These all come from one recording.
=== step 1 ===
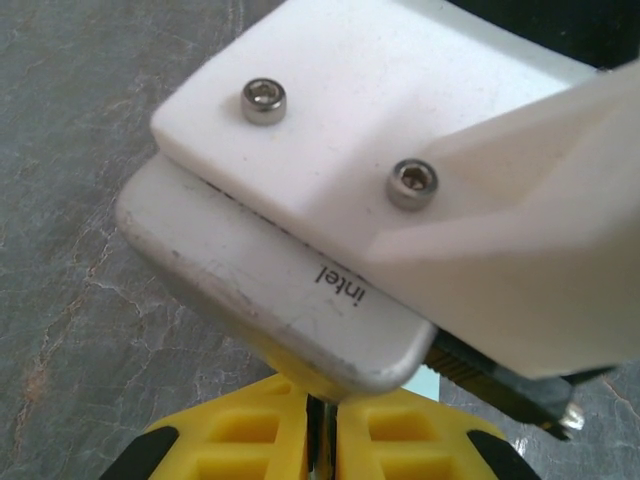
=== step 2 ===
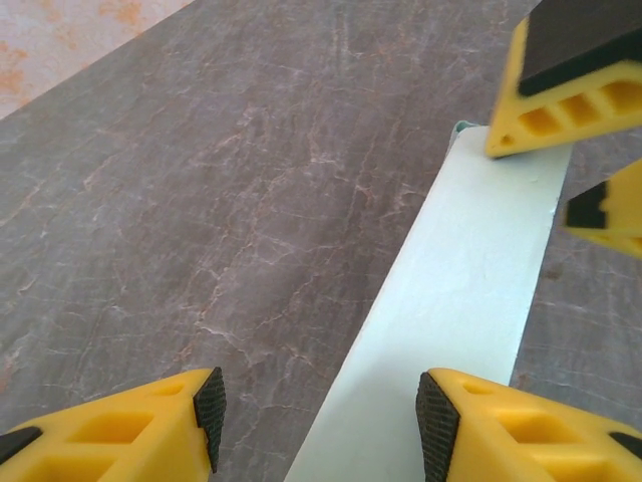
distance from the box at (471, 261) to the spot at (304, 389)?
About 4.9 in, straight-line.
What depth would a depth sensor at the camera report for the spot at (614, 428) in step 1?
It's 9.4 in away.
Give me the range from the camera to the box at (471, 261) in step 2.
The box at (471, 261) in step 2 sits about 4.7 in away.
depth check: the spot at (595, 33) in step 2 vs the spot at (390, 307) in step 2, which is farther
the spot at (390, 307) in step 2
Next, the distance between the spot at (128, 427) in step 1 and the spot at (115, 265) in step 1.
Somewhere around 3.9 in.
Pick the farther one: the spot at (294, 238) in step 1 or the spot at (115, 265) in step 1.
Probably the spot at (115, 265) in step 1.
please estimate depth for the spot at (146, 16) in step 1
Close to 15.4 in.
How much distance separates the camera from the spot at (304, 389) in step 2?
I'd say 8.1 in.
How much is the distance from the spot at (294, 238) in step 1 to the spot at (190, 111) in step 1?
Around 0.8 in.
